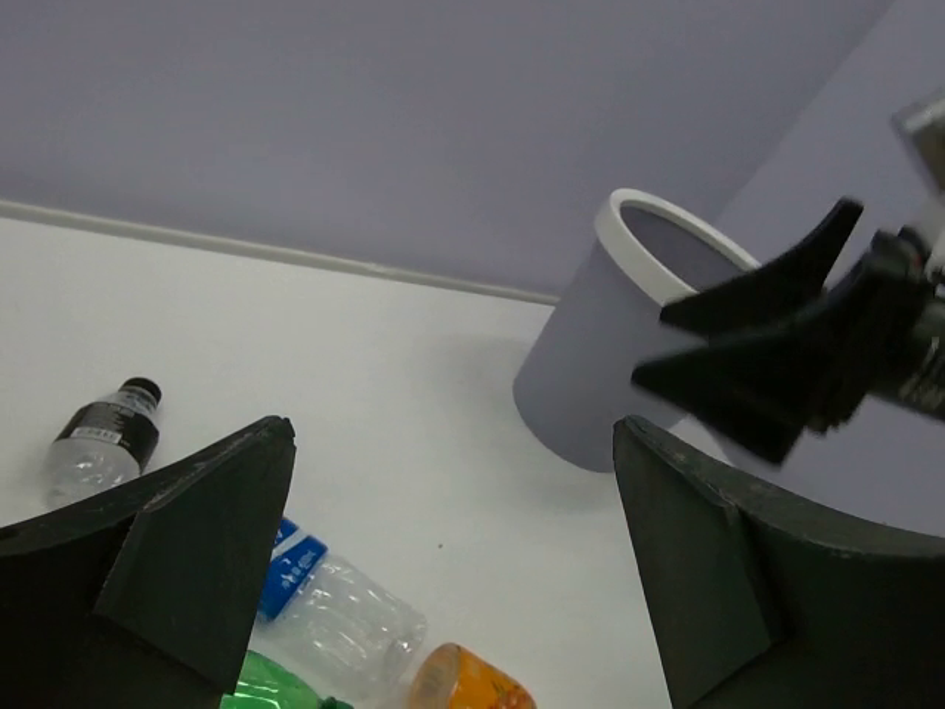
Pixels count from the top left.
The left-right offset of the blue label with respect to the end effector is 12 cm left.
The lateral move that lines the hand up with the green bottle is 12 cm left.
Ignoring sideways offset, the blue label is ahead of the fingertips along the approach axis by 7 cm.
